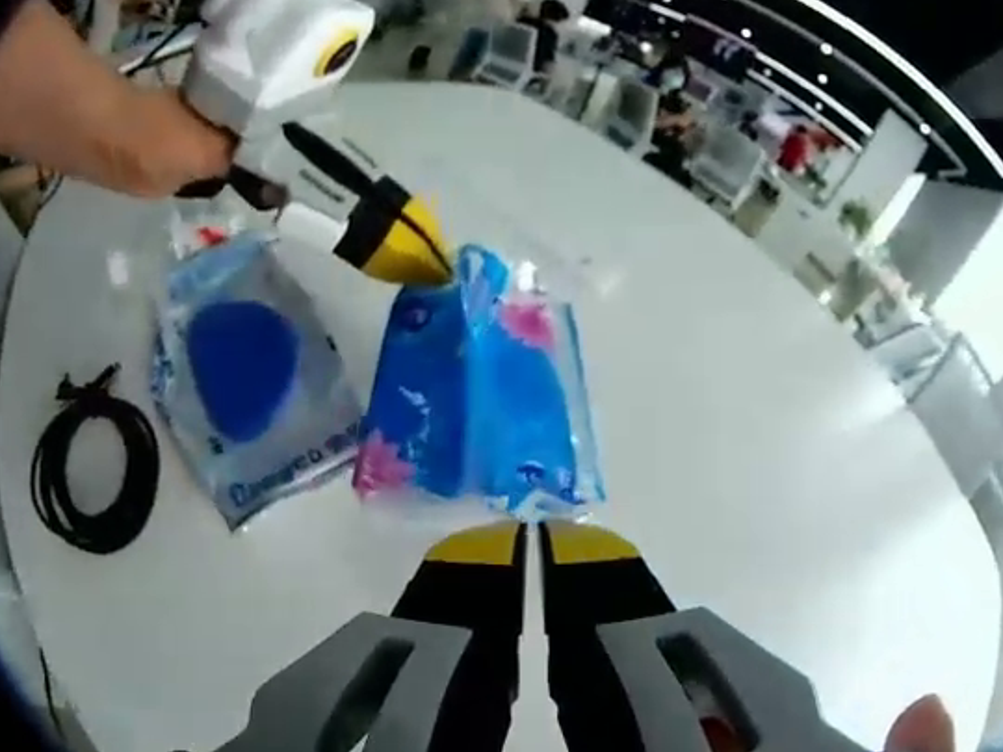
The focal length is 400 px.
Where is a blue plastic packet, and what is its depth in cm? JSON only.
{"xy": [480, 411], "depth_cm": 15.6}
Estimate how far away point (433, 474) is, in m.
0.144
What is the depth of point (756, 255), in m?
0.716
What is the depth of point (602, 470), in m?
0.253
